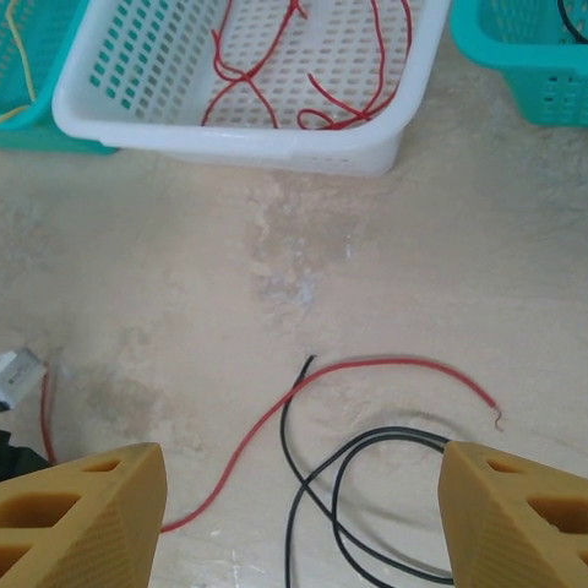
Which side of the white basket near (137, 86) are the jaws on in the picture, left or right?
A: right B: left

A

Hey, if I nudge the gripper 0.6 m forward, are the fingertips going to end up past the white basket near (137, 86)?
A: Yes B: No

A

